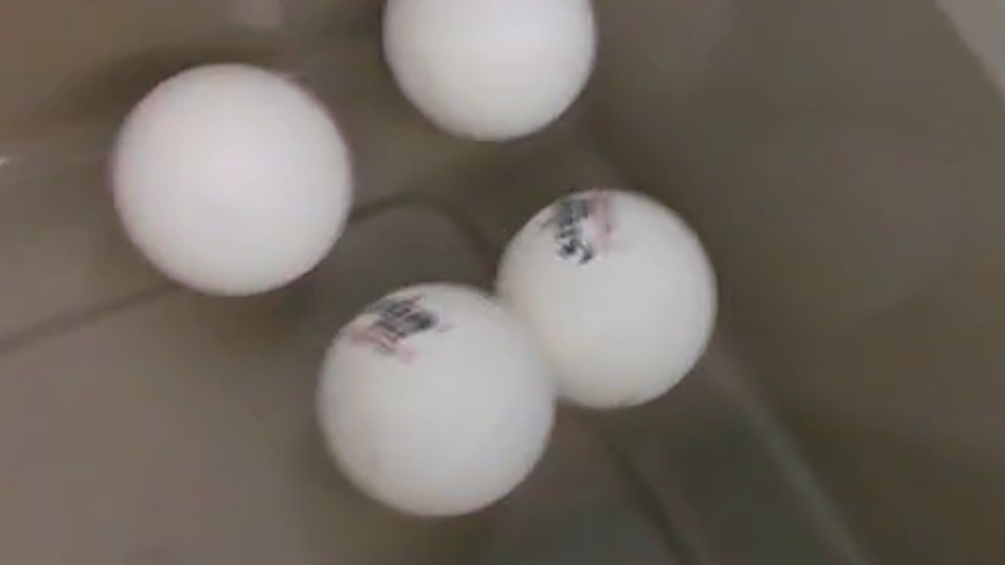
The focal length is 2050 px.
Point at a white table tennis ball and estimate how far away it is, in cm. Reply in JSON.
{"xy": [609, 276], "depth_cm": 36.1}
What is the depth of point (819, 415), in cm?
39.6
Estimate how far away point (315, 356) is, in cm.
37.4
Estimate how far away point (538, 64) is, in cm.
38.4
